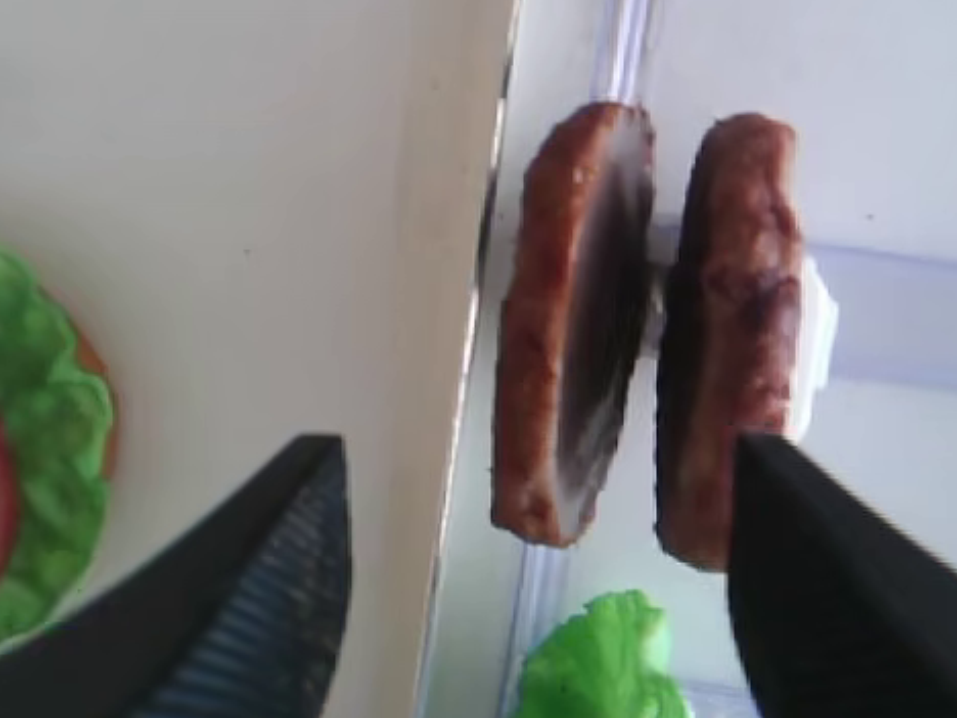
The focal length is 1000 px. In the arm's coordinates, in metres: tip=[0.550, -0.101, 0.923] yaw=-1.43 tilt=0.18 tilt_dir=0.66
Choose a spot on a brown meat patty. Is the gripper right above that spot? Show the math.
Brown meat patty: pixel (579, 295)
Spot straight below the gripper: (561, 385)
Offset right in the picture ≈ 0.003 m
Offset up in the picture ≈ 0.013 m
Picture right, in the arm's axes = (cos(yaw), sin(yaw)) = (cos(-1.43), sin(-1.43)) = (0.140, -0.990)
Picture up, in the arm's axes = (-sin(yaw), cos(yaw)) = (0.990, 0.140)
Move = offset right · picture right + offset up · picture up = 0.003 · (0.140, -0.990) + 0.013 · (0.990, 0.140) = (0.013, -0.001) m
New position = tip + move = (0.550, -0.101) + (0.013, -0.001) = (0.563, -0.102) m
Length of the move = √(0.013² + (-0.001)²) = 0.013 m
Lined up (within 0.02 m)? 0.013 < 0.02, so yes
